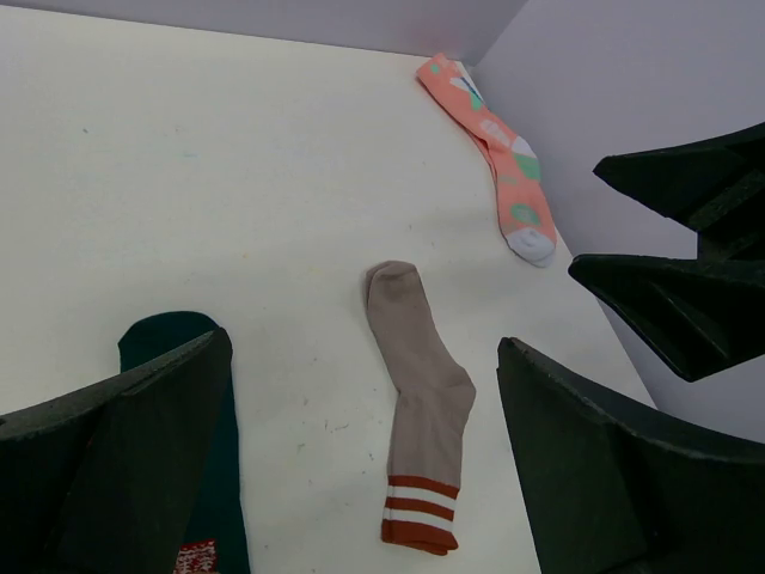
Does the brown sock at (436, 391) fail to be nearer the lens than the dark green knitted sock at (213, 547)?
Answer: Yes
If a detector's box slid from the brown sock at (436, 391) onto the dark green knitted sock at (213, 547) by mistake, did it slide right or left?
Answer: Left
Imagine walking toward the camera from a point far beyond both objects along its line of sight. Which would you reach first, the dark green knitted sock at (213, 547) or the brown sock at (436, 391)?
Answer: The brown sock
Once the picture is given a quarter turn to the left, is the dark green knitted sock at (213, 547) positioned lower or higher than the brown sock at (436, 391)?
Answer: Lower
